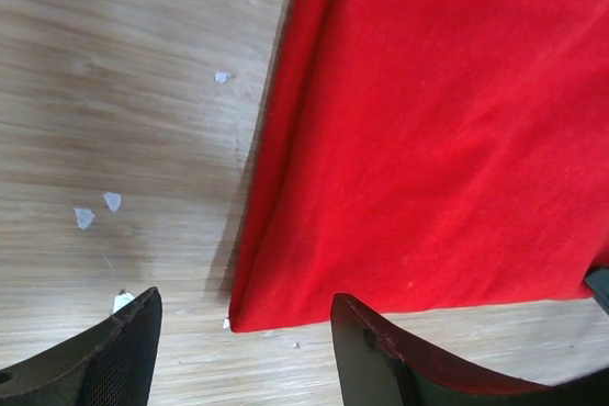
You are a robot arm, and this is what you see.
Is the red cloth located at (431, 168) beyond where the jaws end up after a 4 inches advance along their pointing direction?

No

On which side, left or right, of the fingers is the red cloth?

Right for the red cloth.

